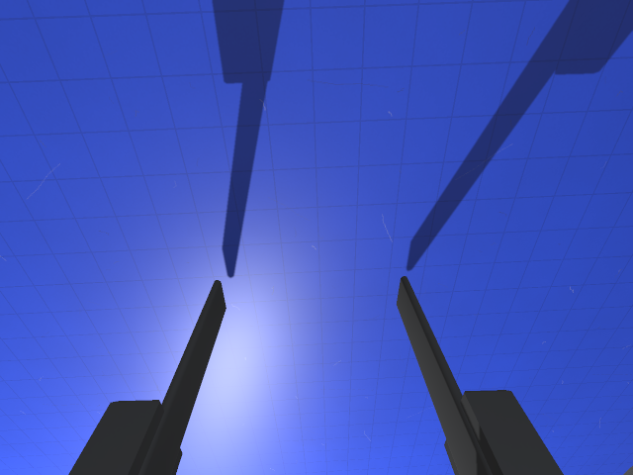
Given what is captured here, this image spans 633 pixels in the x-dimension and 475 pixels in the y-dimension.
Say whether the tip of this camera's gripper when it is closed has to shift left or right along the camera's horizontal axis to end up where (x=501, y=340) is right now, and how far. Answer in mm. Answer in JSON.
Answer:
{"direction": "right", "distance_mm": 111}

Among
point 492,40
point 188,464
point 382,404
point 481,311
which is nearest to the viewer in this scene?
point 492,40

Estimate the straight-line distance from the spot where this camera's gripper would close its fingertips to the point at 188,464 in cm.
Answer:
20.4

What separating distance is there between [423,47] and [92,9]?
0.106 m

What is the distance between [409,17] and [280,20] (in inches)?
1.64

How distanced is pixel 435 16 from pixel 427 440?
26.8 cm

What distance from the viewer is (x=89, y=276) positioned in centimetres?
14.4

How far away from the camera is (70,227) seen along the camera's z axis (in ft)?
0.428

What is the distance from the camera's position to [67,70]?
101mm

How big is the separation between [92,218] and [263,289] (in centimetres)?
8.0

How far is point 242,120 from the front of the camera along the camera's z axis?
0.111 m

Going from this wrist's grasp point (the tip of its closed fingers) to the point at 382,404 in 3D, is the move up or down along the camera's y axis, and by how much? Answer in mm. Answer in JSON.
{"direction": "down", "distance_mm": 87}

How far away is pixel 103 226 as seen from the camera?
0.131 meters

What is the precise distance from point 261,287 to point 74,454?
0.706 ft

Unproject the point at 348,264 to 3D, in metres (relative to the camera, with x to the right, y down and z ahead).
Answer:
(0.015, 0.013, 0.146)

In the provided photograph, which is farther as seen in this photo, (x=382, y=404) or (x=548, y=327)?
(x=382, y=404)

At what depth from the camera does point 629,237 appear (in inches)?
5.66

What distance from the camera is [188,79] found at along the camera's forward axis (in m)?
0.104

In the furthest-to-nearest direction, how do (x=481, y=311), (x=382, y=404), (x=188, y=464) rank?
(x=188, y=464) → (x=382, y=404) → (x=481, y=311)

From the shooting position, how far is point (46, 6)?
0.093 metres

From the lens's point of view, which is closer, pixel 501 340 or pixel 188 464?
pixel 501 340

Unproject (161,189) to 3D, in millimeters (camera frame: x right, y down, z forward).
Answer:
(-63, -20, 124)

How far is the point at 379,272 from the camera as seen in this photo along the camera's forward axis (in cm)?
14.9

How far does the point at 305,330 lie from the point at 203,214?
0.083m

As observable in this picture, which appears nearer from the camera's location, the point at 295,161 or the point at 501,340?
the point at 295,161

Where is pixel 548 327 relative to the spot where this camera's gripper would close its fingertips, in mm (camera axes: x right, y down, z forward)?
(135, 25, 31)

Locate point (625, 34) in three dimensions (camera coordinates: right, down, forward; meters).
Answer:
(0.104, -0.068, 0.102)
